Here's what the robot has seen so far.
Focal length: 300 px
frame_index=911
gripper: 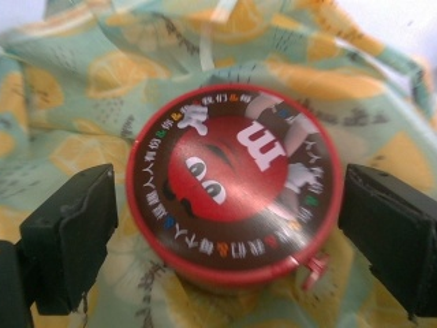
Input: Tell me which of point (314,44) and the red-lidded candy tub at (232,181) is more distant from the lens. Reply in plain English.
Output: point (314,44)
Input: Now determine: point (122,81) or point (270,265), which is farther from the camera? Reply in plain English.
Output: Point (122,81) is further.
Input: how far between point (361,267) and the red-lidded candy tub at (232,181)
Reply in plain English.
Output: My estimate is 6.6 cm.
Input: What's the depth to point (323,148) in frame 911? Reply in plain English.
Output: The camera is 8.9 cm from point (323,148) in frame 911.
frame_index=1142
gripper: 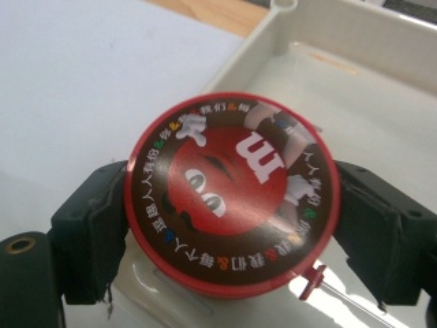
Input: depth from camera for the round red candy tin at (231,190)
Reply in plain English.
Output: The camera is 8.2 cm from the round red candy tin at (231,190).
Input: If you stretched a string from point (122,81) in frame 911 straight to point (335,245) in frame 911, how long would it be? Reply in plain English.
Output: ~12.8 cm
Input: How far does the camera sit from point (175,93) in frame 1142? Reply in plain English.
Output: 20.3 cm from the camera.
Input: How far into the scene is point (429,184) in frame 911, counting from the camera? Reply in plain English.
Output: Maybe 9.3 cm.
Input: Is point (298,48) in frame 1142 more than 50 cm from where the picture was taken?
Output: No
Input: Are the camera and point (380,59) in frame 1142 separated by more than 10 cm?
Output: Yes
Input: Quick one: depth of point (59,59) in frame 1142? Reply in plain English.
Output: Somewhere near 21.9 cm.
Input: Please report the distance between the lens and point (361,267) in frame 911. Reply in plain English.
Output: Around 11.2 cm.
